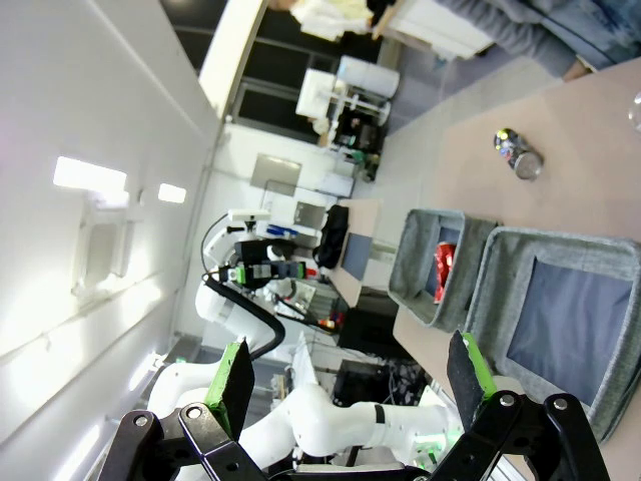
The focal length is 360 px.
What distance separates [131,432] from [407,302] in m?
0.794

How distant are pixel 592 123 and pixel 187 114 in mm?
4429

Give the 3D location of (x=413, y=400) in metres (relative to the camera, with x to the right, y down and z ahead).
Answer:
(0.691, 1.106, 2.506)

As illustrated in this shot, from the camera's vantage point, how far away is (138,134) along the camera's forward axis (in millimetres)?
3036

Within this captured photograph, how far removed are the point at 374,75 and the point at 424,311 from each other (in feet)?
14.406

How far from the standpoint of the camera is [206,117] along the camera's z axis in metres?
4.726

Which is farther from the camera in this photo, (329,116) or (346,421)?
(329,116)

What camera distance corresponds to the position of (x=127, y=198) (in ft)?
10.084

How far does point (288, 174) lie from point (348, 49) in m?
2.064

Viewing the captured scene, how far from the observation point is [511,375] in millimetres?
486

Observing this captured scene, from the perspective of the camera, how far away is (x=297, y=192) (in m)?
5.462

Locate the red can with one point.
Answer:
(446,265)

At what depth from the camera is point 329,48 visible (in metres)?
4.759

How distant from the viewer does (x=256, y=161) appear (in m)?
5.333

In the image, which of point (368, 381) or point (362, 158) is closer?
point (368, 381)

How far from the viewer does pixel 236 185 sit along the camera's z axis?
5439 mm

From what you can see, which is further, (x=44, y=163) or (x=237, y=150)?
(x=237, y=150)

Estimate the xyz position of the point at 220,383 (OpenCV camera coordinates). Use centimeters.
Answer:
(-3.2, 4.3, 11.2)
